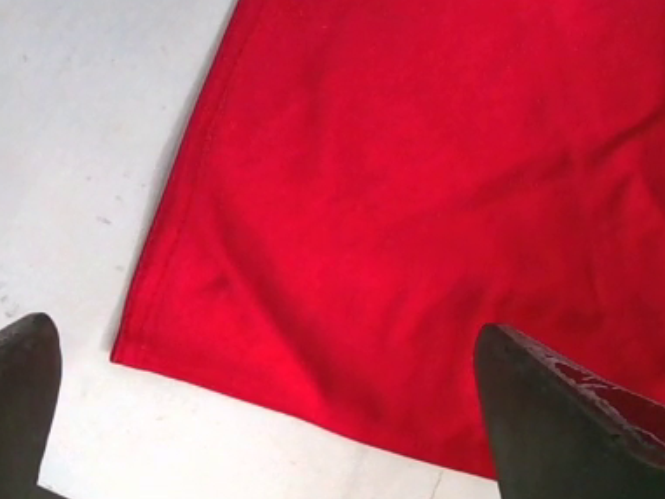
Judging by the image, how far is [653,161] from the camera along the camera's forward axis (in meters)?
0.287

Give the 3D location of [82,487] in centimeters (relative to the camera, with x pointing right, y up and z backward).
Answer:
(-8.2, -7.8, -23.8)

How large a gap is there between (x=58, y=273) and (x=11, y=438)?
0.102m

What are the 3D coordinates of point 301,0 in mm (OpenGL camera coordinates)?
(-10, 73, -220)

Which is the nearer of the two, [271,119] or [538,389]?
[538,389]

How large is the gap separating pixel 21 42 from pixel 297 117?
0.082 m

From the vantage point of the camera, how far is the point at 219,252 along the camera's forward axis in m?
0.233

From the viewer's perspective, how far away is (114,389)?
233 millimetres

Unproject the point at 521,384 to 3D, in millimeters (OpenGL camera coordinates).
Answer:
(31, -22, -126)

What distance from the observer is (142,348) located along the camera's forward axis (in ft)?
0.761

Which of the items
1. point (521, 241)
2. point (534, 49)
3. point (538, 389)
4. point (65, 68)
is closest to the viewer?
point (538, 389)

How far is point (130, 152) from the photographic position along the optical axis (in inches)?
8.42

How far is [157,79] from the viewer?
211 mm

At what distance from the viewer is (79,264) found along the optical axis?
0.217 meters

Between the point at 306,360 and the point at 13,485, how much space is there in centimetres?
14.2

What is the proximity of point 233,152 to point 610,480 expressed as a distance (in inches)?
6.19

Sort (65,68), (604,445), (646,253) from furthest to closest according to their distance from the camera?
(646,253), (65,68), (604,445)

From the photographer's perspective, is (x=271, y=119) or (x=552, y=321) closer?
(x=271, y=119)

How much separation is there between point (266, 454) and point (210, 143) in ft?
0.365

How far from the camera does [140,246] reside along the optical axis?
0.731ft

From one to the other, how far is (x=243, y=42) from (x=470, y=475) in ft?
0.616

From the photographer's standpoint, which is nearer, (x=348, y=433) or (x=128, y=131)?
(x=128, y=131)

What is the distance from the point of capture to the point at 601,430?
0.097 meters
